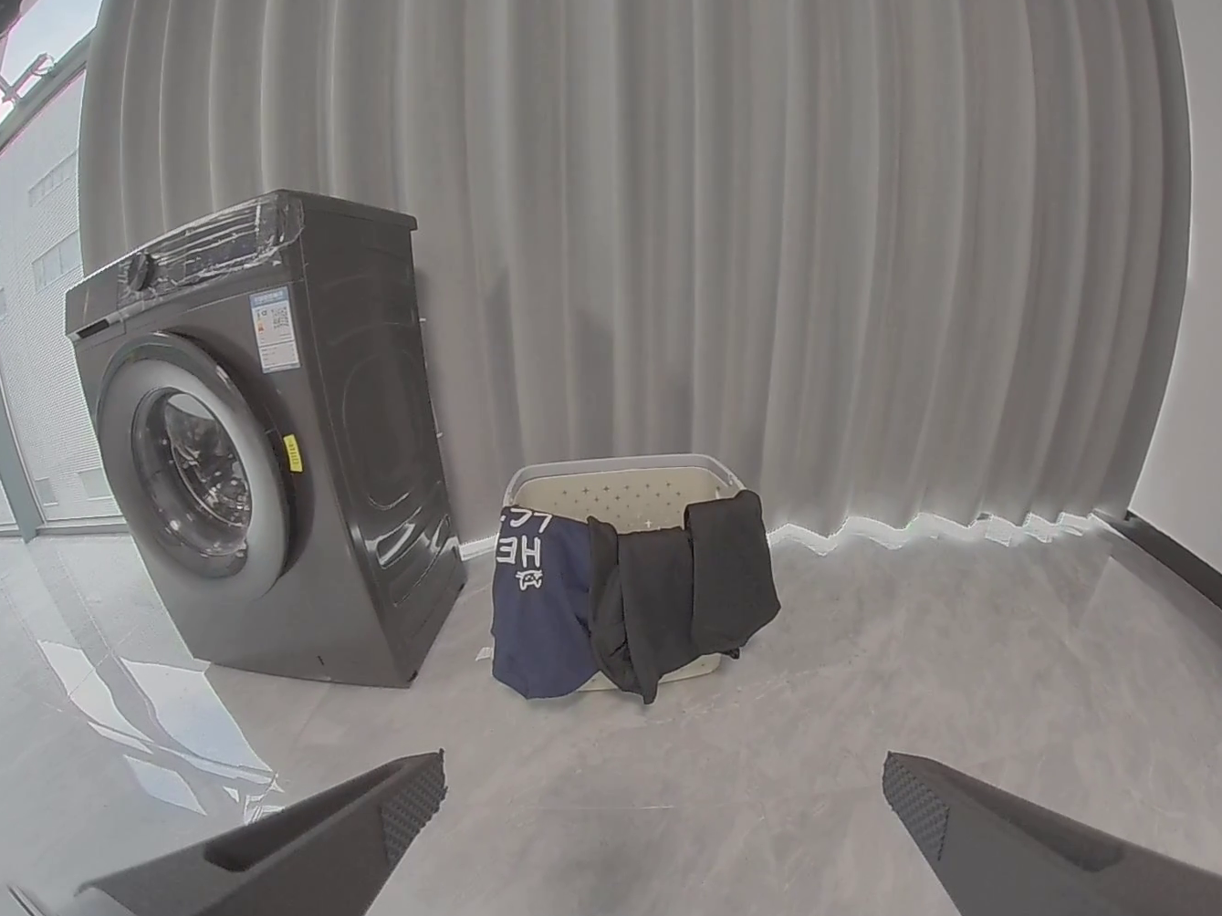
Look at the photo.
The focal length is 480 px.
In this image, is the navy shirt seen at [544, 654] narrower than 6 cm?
No
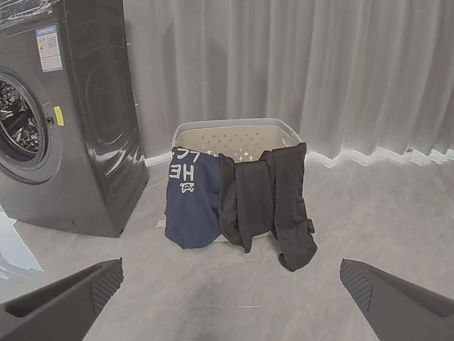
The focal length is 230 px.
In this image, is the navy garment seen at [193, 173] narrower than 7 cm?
No
